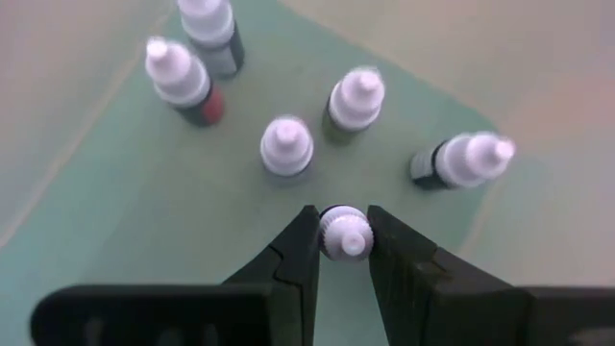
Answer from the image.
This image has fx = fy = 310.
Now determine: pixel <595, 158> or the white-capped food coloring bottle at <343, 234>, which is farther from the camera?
pixel <595, 158>
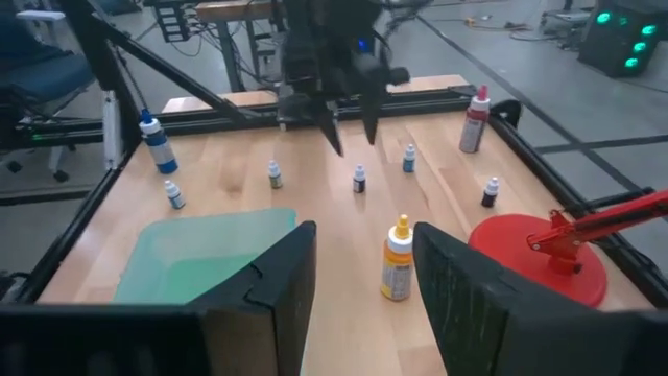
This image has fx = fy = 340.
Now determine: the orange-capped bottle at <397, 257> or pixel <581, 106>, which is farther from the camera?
pixel <581, 106>
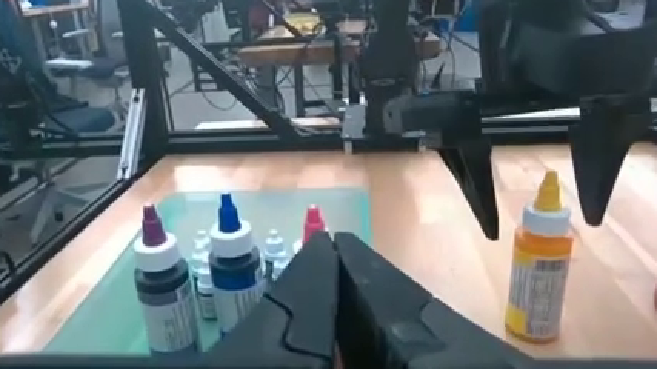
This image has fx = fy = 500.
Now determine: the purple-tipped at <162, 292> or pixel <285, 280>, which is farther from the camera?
the purple-tipped at <162, 292>
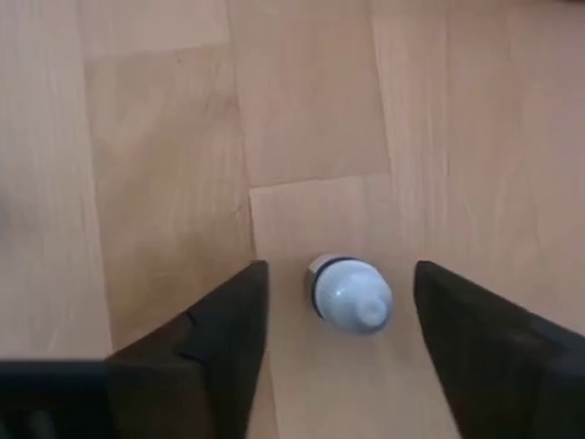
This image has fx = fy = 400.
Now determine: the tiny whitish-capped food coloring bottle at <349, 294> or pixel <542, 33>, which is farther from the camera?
pixel <542, 33>
